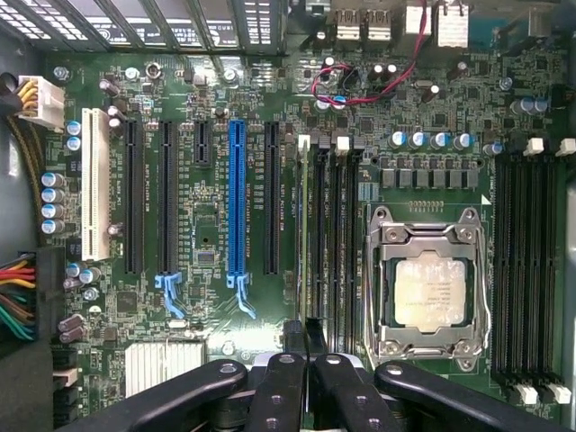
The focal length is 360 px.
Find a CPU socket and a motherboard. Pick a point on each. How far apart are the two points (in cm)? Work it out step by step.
CPU socket: pixel (427, 310), depth ≈ 21.3 cm
Motherboard: pixel (229, 204), depth ≈ 20.9 cm
Offset in the image plane ≈ 13.5 cm
Depth offset = 21.3 − 20.9 = 0.4 cm
Straight-line distance = √(offset in the image plane² + depth offset²) = √(13.5² + 0.4²) = 13.5 cm
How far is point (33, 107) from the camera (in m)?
0.186
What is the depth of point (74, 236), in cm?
21.0
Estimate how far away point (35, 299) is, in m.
0.189
